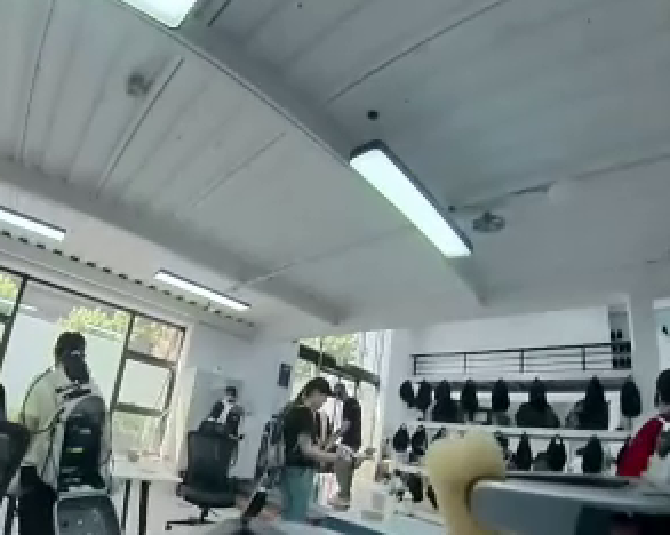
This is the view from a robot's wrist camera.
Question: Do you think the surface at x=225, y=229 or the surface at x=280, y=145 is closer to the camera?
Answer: The surface at x=280, y=145

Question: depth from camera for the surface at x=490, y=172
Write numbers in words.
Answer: Two hundred thirty-one centimetres

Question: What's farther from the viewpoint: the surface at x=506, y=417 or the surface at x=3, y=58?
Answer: The surface at x=506, y=417

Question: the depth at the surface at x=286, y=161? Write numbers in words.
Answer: Two hundred thirty-eight centimetres

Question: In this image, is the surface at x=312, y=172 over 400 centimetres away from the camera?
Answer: Nope

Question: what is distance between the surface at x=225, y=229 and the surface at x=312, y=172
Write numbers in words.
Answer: One hundred seventeen centimetres

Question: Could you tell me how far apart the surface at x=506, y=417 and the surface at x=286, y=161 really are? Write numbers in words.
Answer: Two hundred fifty-two centimetres

